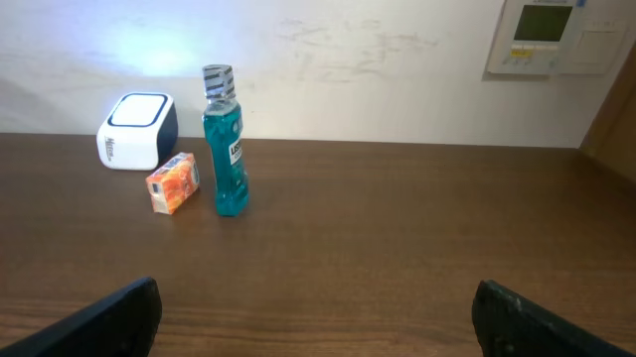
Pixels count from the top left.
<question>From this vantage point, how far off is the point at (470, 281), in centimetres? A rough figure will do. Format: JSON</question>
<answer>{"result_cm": 33}</answer>
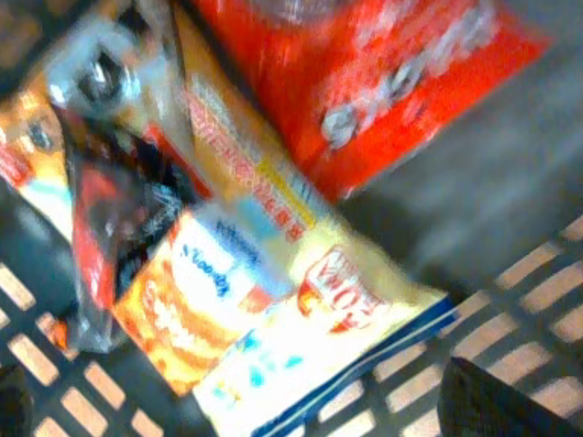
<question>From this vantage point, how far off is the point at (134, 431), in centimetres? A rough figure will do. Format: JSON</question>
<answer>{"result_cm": 24}</answer>
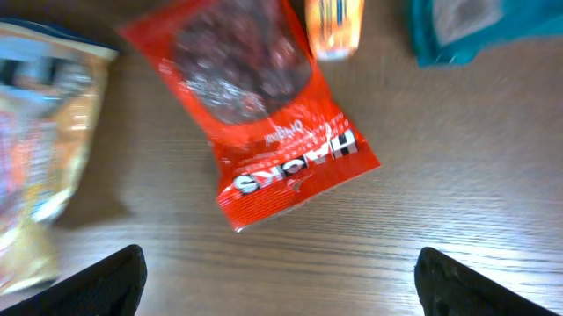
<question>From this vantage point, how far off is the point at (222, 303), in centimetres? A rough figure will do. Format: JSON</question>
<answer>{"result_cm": 26}</answer>
